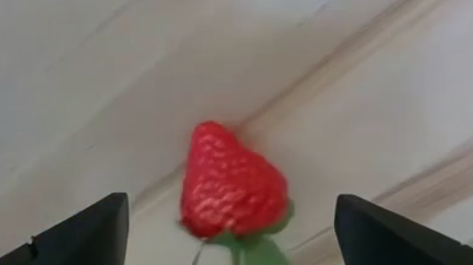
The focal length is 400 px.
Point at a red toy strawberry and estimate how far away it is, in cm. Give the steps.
Pixel: (236, 210)
Opposite edges: (189, 151), (288, 262)
Apparent size = sqrt((288 - 189)**2 + (262 - 151)**2) = 149 px
Real size ~ 4.4 cm
Distance from the camera = focal length * real size / apparent size = 400 * 4.4 / 149 = 11.8 cm
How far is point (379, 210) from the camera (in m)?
0.094
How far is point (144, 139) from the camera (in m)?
0.128
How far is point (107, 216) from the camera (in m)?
0.088
